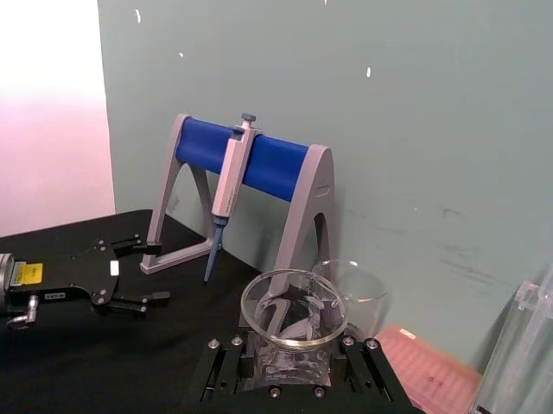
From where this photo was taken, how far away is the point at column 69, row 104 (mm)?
929 mm
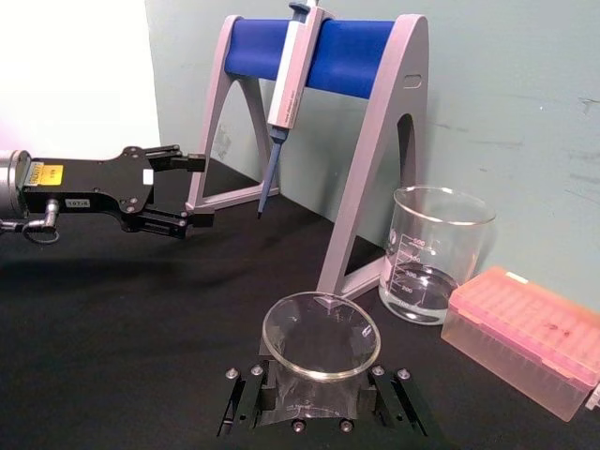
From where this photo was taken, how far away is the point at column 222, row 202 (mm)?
586 mm
